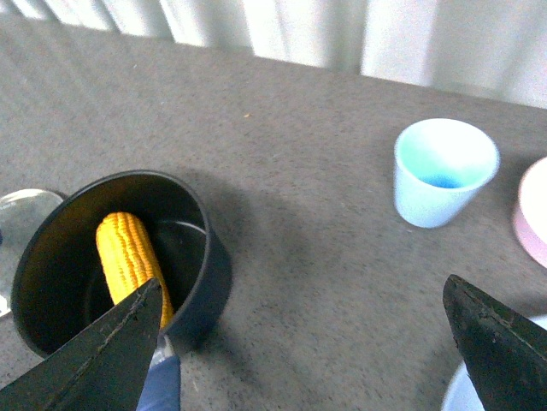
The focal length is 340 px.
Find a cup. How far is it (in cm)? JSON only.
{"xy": [447, 158], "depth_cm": 31.2}
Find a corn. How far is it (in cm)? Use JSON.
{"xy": [124, 246], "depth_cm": 31.1}
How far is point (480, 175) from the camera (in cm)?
27.7
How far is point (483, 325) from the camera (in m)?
0.083
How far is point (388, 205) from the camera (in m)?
0.358
